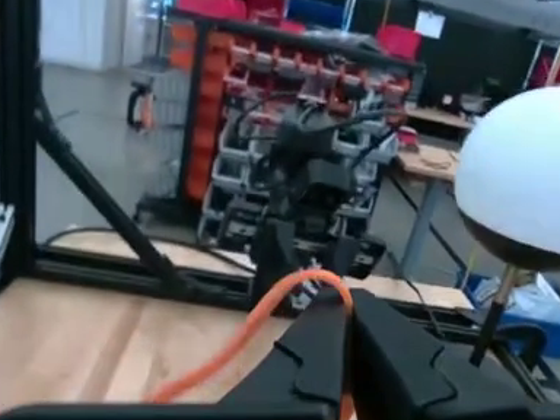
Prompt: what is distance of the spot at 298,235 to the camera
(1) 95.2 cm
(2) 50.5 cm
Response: (2) 50.5 cm

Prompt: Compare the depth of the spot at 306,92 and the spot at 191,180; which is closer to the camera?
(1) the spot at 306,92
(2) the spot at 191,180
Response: (1) the spot at 306,92

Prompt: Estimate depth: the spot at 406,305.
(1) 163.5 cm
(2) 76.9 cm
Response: (2) 76.9 cm

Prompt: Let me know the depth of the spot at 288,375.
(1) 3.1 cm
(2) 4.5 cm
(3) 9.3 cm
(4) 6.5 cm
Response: (4) 6.5 cm

